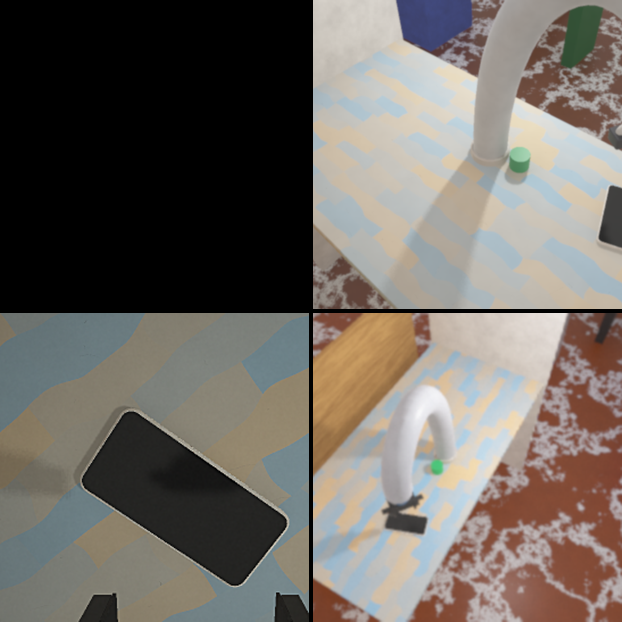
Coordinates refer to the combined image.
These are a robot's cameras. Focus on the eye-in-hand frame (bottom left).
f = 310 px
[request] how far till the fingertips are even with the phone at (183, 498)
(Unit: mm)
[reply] 111
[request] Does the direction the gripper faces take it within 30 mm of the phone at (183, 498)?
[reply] Yes
